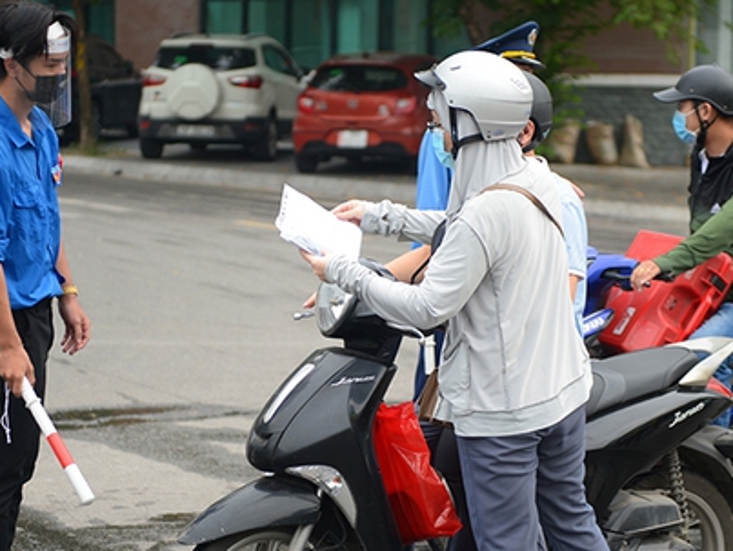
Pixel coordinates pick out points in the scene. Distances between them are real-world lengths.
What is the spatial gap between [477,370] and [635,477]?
100cm

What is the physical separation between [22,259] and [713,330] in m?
2.54

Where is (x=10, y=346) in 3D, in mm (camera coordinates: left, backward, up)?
(1057, -4657, -210)

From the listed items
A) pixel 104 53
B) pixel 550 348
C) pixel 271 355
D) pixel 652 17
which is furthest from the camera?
pixel 104 53

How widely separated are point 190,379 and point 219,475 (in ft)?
6.81

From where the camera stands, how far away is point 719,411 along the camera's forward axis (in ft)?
16.6

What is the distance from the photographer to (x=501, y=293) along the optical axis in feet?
14.0

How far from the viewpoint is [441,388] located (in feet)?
14.3

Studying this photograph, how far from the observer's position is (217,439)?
773 cm

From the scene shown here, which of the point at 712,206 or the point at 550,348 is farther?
the point at 712,206

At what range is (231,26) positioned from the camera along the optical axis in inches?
1222

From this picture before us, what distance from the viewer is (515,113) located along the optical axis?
4.21 m

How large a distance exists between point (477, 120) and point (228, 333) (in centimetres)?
630

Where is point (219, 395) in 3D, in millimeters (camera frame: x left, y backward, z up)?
(816, -8718, -665)

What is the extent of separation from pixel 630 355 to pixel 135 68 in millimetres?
25665

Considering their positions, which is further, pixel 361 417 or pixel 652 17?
pixel 652 17

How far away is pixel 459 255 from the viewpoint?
420cm

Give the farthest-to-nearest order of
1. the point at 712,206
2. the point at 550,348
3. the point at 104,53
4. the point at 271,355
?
the point at 104,53 → the point at 271,355 → the point at 712,206 → the point at 550,348

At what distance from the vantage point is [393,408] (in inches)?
180

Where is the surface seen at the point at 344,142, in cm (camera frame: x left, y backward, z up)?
(29, -2090, 176)

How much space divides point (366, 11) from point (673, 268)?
23342 mm

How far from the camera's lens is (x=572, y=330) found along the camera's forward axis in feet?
14.5

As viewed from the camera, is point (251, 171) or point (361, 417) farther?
point (251, 171)
